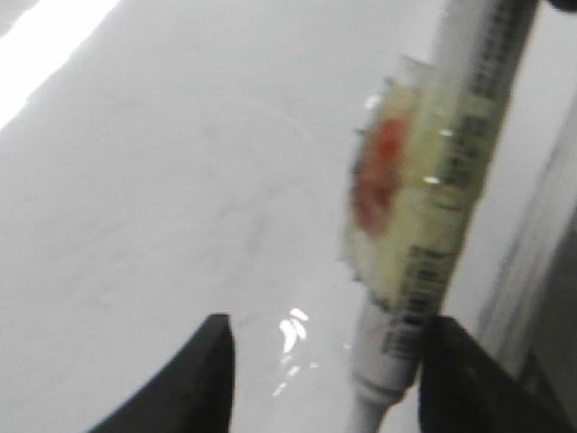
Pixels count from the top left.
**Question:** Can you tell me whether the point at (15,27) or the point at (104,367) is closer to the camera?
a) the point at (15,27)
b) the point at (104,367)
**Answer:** b

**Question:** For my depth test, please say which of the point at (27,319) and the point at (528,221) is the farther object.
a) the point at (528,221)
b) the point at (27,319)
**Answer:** a

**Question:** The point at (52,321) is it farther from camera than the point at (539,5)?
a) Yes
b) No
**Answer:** a

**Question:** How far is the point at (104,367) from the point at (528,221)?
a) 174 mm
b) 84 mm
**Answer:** a

